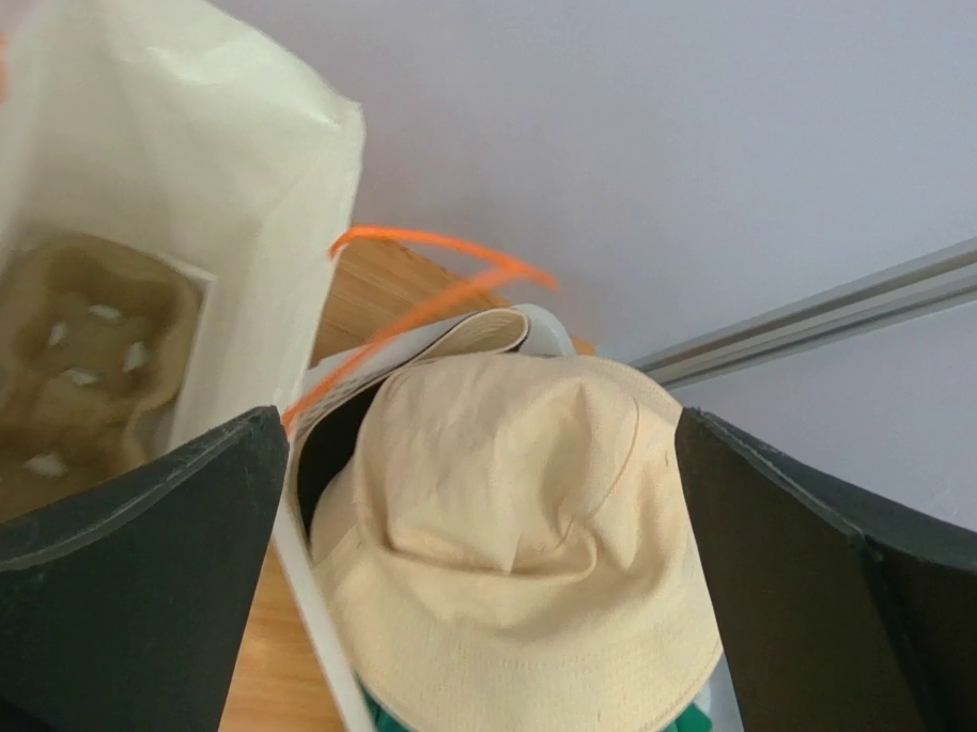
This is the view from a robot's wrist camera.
The beige hat near (516, 525) vs the brown cup carrier near (51, 379), closer to tool tip?
It would be the beige hat.
